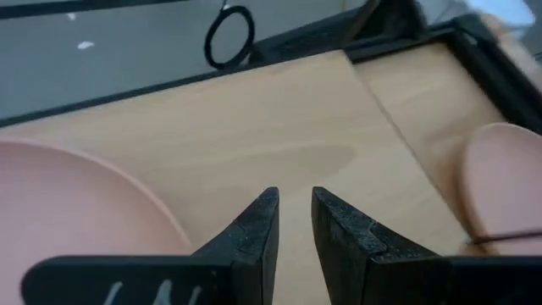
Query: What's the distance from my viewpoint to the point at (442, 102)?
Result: Roughly 33.5 centimeters from the viewpoint.
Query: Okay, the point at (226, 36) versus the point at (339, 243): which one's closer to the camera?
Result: The closer one is the point at (339, 243).
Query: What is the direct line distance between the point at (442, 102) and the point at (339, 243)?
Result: About 33.4 centimeters, straight-line.
